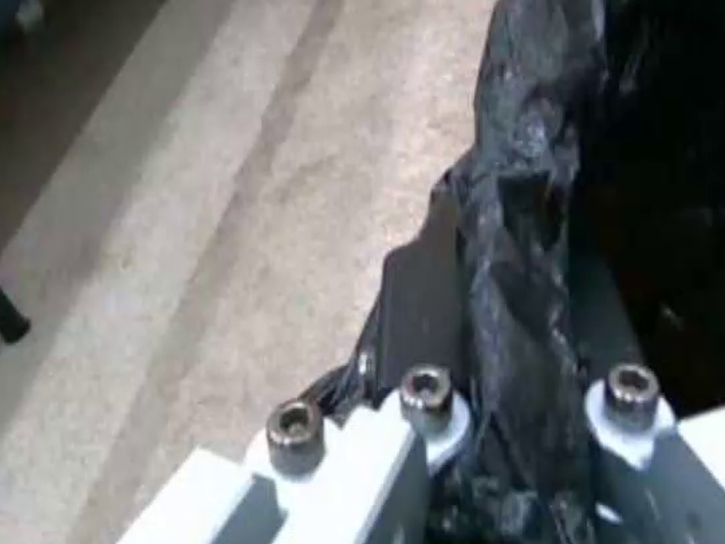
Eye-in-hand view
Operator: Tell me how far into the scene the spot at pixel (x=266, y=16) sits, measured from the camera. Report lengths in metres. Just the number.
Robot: 0.954
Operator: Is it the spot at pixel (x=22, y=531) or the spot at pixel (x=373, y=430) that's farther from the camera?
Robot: spot at pixel (x=22, y=531)
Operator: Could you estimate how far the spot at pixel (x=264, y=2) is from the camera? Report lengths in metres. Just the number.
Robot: 0.983
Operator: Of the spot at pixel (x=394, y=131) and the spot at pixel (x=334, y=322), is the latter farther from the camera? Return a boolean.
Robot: false
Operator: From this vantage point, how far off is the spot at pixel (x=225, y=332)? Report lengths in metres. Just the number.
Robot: 0.619
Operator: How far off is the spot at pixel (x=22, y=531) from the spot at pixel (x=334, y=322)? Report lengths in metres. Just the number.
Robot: 0.285
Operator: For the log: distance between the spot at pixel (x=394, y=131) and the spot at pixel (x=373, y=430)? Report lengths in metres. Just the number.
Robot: 0.629
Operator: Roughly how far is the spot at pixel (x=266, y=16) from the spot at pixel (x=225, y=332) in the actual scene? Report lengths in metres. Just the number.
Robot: 0.464
